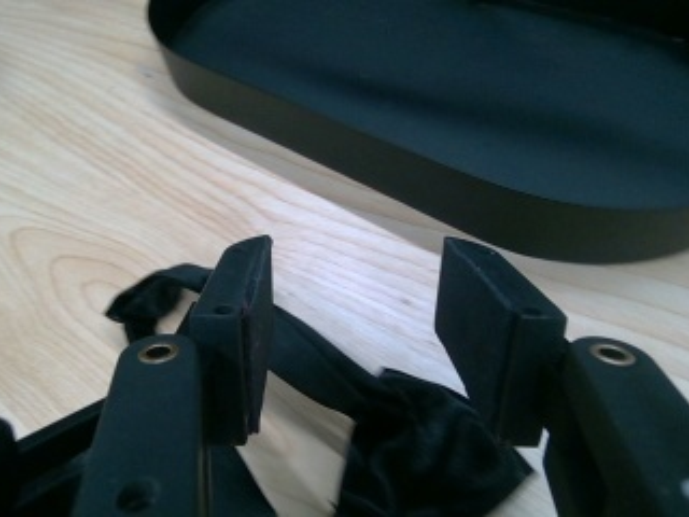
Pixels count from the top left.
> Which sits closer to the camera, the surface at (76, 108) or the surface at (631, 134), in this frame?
surface at (631, 134)
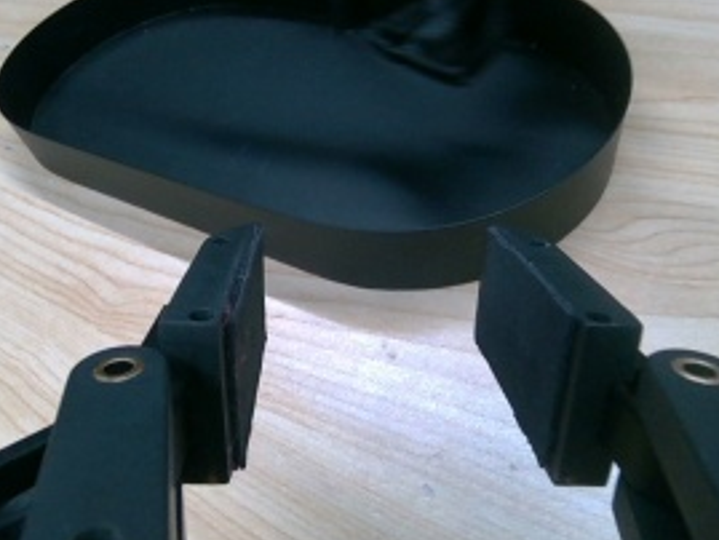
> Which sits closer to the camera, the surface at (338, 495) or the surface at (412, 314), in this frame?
surface at (338, 495)
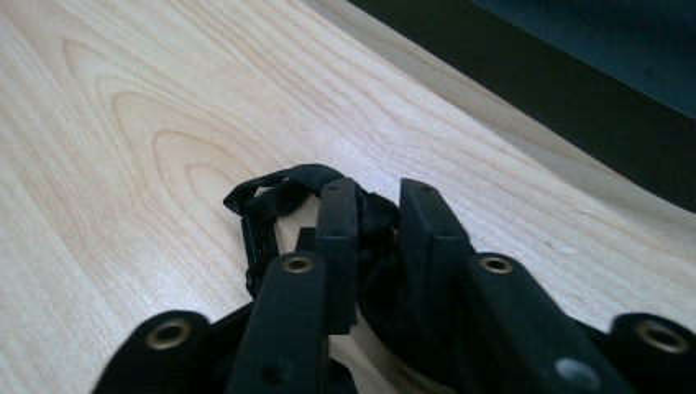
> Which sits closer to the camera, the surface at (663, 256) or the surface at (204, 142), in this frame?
surface at (663, 256)
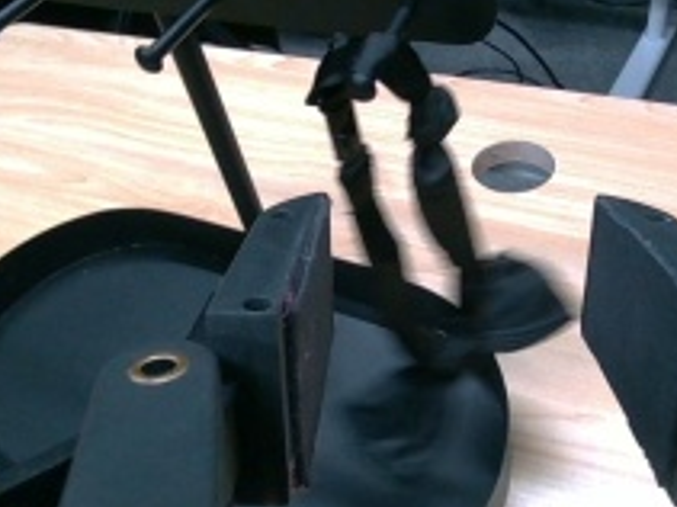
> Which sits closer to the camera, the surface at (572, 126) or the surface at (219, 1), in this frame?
surface at (219, 1)
